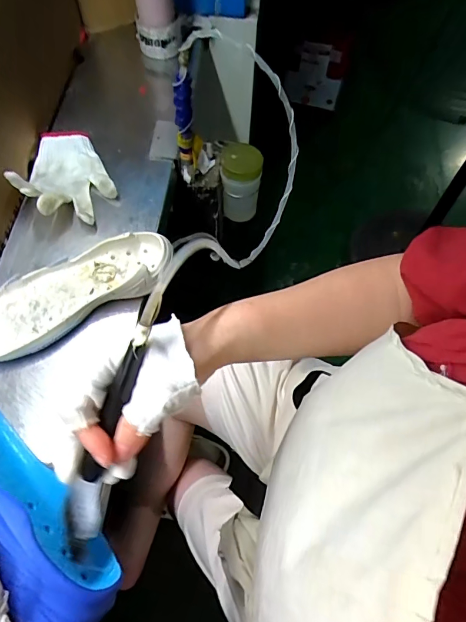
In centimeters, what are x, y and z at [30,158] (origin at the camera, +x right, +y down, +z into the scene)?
(-32.4, -24.3, 67.2)

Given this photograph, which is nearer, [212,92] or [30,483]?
[30,483]

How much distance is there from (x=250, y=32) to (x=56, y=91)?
417 mm

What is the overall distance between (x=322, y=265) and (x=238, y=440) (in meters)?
1.052

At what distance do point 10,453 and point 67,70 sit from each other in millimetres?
716

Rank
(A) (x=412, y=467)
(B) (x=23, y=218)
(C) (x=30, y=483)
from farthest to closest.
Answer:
(B) (x=23, y=218), (C) (x=30, y=483), (A) (x=412, y=467)

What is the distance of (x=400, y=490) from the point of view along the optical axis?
0.200m

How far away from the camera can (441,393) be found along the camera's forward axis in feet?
0.684

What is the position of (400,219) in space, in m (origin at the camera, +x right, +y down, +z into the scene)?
(0.614, -0.333, 1.543)

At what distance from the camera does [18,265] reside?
60.4cm

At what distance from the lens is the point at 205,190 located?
2.511ft

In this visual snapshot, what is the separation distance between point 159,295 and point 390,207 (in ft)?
4.710

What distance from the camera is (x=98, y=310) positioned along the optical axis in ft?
1.831

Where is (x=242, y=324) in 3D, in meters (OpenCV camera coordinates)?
(0.007, 0.010, 0.300)

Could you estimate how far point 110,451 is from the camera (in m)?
0.260

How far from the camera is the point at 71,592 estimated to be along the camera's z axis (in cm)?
24.3

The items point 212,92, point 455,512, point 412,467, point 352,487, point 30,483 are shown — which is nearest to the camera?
point 455,512

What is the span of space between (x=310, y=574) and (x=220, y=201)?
2.213 ft

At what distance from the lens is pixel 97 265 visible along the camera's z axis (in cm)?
57.2

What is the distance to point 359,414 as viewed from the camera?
0.252 metres

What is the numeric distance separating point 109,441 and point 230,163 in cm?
58.2

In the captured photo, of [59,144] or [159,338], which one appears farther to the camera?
[59,144]
